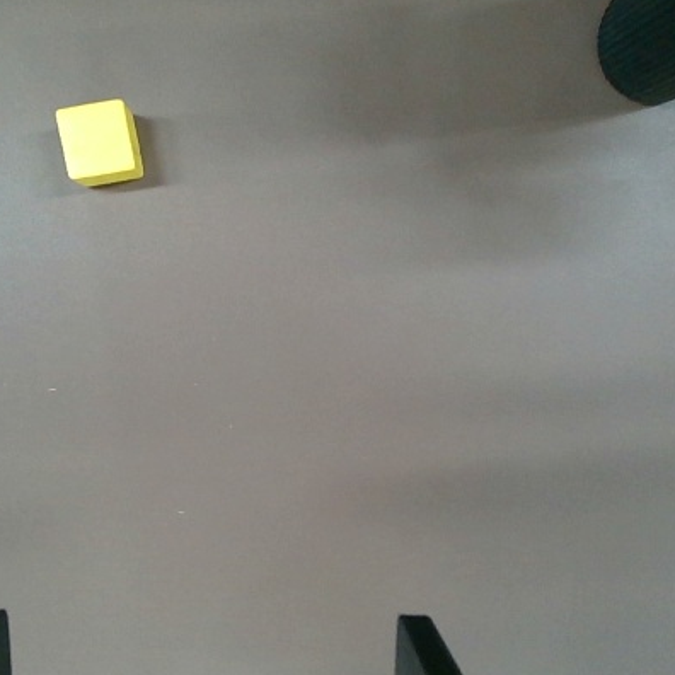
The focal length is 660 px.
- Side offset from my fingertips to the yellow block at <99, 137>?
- 96 millimeters left.
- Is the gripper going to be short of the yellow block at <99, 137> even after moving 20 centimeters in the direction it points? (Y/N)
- Y.
